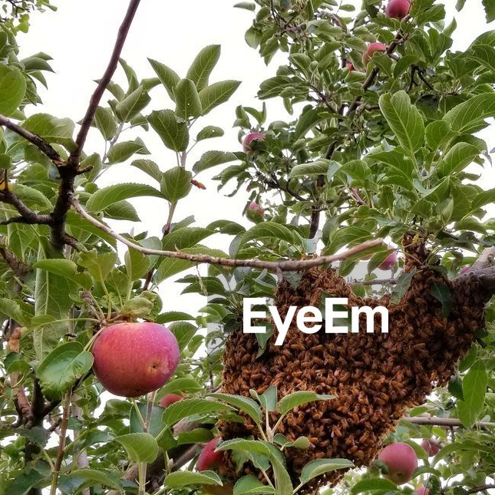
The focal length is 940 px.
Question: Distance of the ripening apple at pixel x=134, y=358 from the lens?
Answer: about 31.4 inches

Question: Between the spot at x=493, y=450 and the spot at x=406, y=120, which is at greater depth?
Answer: the spot at x=493, y=450

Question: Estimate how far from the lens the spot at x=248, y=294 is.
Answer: about 39.7 inches

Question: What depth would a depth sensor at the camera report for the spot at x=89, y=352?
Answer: about 31.2 inches

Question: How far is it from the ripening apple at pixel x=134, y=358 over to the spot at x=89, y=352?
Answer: about 1.5 inches

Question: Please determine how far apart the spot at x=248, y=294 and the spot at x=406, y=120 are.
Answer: about 10.3 inches

